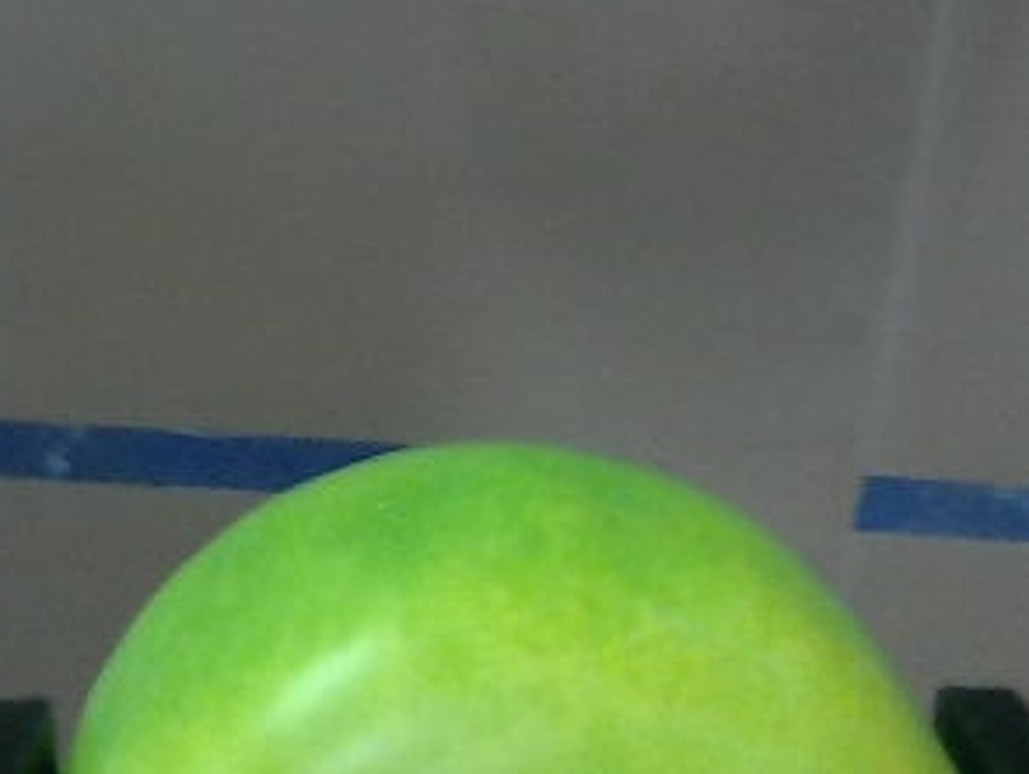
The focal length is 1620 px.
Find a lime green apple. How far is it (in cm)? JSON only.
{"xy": [495, 719], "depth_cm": 13.4}
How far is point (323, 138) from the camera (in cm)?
26.0
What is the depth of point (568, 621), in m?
0.140
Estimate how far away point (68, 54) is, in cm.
25.7
